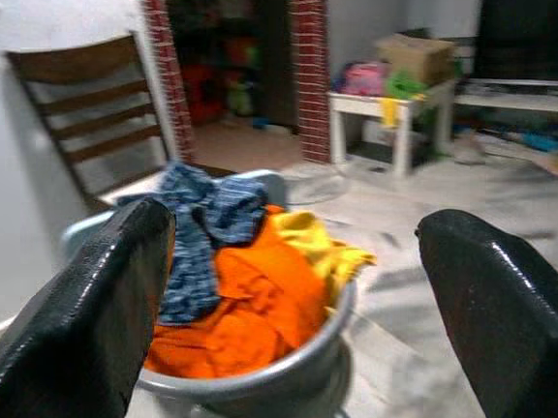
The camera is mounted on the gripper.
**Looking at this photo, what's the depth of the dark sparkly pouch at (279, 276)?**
can't see any dark sparkly pouch

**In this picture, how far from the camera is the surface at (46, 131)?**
1.145 m

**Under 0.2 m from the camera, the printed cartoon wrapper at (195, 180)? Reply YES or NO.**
not in frame

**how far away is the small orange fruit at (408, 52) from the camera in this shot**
not in view

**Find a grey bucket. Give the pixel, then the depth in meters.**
(278, 393), 0.400 m

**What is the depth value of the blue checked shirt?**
0.525 m

